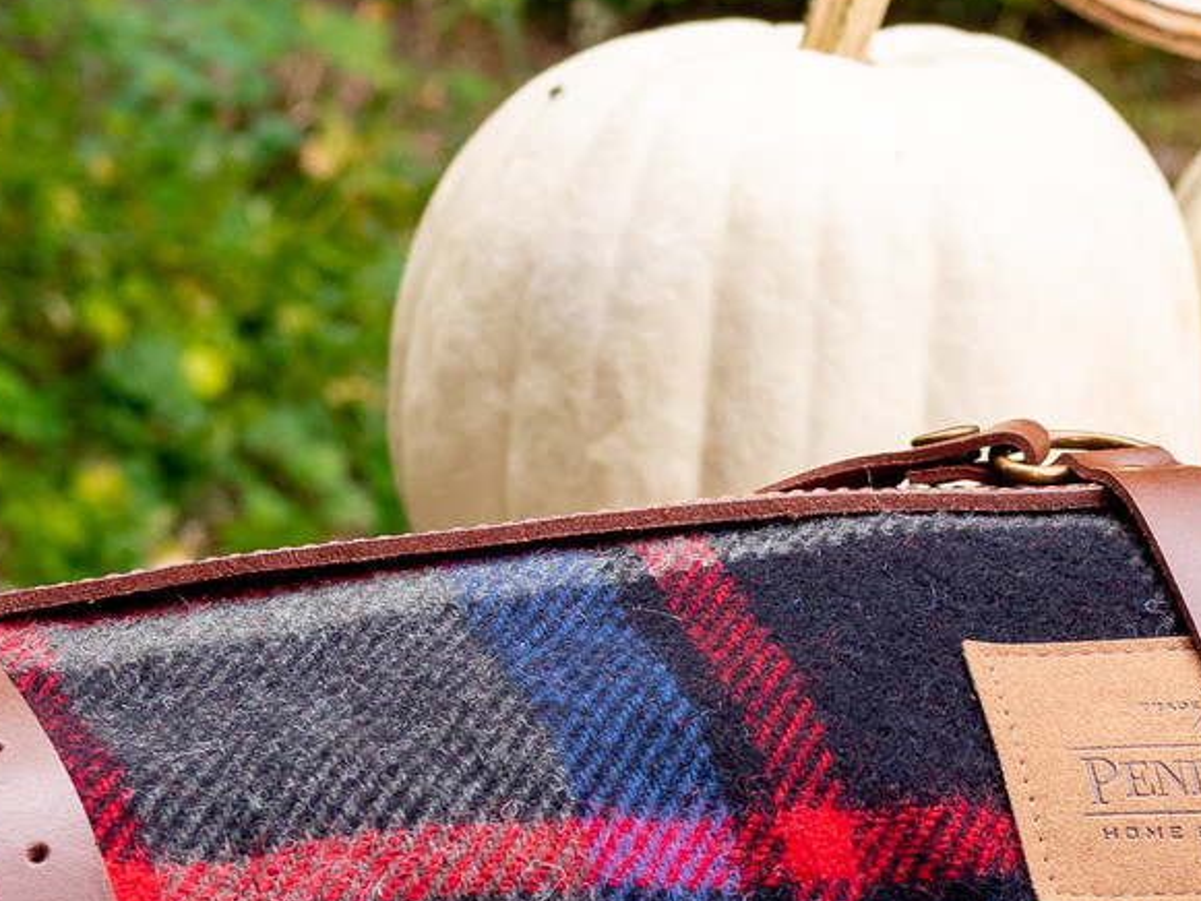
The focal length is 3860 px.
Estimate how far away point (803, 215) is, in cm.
97.9
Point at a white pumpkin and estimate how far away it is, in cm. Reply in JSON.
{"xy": [794, 240], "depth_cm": 97.9}
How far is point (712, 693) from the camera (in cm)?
64.6
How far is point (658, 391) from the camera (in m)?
0.996
